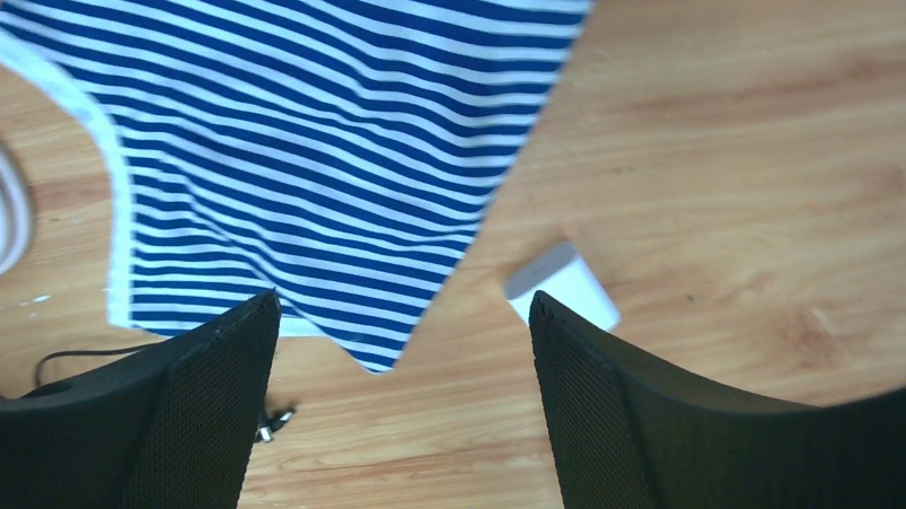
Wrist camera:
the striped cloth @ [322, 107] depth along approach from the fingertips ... 10.2 centimeters
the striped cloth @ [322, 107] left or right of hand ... left
